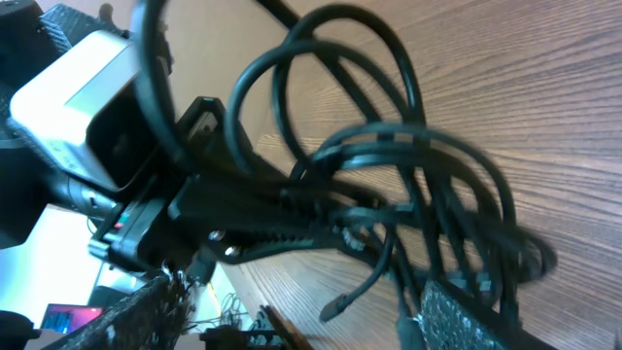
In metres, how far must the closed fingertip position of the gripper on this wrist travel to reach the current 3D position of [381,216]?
0.049

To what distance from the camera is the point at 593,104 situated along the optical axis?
280 mm

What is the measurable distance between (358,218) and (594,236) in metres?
0.243

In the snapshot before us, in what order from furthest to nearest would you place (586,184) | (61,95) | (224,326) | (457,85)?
(224,326) > (457,85) > (586,184) > (61,95)

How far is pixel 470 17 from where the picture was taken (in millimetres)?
427

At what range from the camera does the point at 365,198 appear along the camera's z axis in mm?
137

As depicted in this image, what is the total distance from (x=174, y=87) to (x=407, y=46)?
0.674m

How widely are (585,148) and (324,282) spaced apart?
1.261 ft

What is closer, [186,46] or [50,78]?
[50,78]

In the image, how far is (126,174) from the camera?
0.120 metres

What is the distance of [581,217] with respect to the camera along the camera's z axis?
26.2 cm

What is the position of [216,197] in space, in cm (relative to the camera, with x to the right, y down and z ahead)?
(-4.2, 1.1, 14.3)

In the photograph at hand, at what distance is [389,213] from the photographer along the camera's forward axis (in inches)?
5.04

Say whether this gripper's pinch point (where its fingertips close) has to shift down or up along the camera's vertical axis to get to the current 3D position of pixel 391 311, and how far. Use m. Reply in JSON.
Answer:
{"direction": "down", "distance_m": 0.138}

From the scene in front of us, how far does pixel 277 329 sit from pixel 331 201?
19.10 inches

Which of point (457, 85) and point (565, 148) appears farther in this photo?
point (457, 85)

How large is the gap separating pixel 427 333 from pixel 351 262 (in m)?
0.400

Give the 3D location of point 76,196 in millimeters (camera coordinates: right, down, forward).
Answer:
(-132, 13, 178)

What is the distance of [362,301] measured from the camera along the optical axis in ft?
1.432

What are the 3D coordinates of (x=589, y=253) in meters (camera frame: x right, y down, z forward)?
(0.226, 0.064, 0.252)

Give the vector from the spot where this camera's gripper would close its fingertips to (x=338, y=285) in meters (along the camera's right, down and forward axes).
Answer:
(0.047, 0.138, 0.392)

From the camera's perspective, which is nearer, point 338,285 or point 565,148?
point 565,148

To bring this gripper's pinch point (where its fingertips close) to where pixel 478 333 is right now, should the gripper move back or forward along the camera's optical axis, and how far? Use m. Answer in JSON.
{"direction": "back", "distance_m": 0.030}

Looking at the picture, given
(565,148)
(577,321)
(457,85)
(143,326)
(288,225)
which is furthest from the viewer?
(457,85)

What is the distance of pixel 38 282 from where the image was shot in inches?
110.75

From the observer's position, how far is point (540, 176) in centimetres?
29.7

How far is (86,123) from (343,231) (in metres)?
0.104
